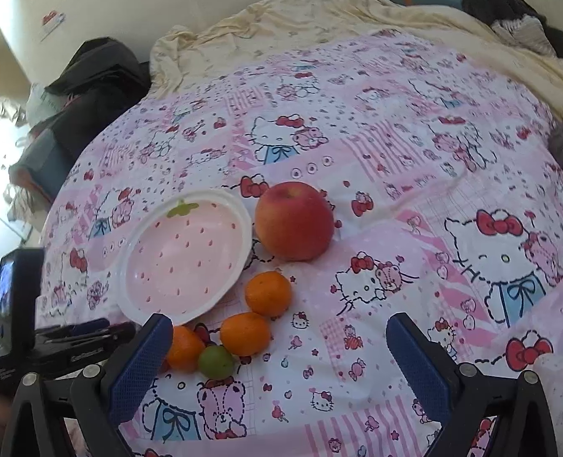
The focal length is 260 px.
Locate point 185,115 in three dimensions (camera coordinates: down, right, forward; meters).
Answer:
(-0.278, -0.232, 0.565)

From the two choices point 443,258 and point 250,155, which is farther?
point 250,155

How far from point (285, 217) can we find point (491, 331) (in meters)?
0.21

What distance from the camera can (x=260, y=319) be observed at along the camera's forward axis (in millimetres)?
212

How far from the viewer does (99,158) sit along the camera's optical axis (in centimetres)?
49.5

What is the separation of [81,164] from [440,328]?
0.71 m

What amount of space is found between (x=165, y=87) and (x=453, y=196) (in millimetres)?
1084

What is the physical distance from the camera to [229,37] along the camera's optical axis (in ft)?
3.37

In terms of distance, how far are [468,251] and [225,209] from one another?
287 millimetres

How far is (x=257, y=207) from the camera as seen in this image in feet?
0.87

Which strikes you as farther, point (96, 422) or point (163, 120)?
point (163, 120)

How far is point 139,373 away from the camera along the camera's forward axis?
0.07 meters

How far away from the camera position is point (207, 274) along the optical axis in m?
0.29

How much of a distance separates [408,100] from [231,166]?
0.33 metres

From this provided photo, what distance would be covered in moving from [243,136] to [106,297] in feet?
1.08

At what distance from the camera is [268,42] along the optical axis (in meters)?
0.95

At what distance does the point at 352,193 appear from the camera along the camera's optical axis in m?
0.29

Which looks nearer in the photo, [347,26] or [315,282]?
[315,282]

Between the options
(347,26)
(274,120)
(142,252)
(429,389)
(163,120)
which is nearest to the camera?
(429,389)

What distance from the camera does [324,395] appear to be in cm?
16.4

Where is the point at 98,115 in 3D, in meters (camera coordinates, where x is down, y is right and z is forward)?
(-0.450, -0.705, 0.757)

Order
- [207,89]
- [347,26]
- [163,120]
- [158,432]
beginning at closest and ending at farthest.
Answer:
[158,432] → [163,120] → [207,89] → [347,26]

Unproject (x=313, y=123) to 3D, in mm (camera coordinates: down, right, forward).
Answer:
(-169, 52, 393)
